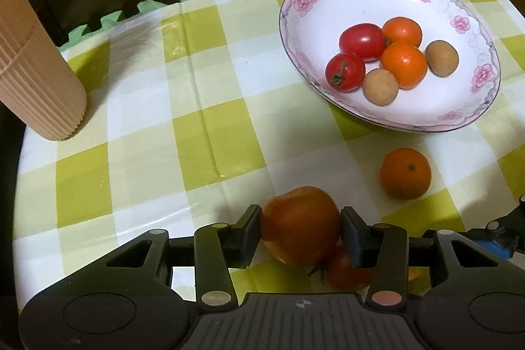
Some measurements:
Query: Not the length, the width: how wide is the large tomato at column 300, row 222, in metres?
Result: 0.039 m
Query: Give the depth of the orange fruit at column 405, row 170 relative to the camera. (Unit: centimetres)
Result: 16.5 cm
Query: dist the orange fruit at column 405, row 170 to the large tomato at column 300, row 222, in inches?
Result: 3.0 in
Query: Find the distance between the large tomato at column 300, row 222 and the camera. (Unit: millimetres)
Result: 127 mm
